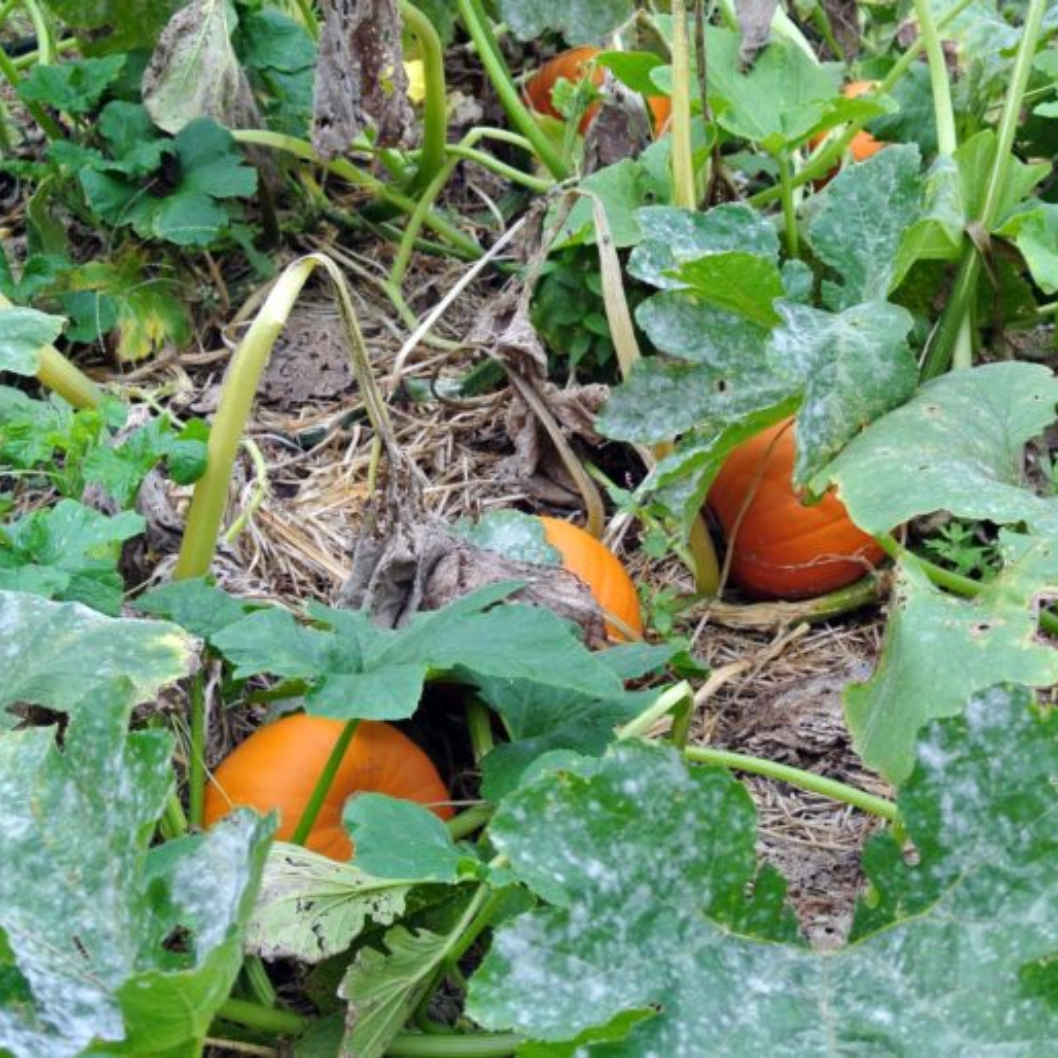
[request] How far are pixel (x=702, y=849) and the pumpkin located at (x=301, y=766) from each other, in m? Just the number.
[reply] 0.51
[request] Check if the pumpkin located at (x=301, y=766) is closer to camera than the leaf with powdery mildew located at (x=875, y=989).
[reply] no
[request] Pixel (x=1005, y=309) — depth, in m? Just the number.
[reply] 2.59
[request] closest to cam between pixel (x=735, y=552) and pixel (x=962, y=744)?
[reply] pixel (x=962, y=744)
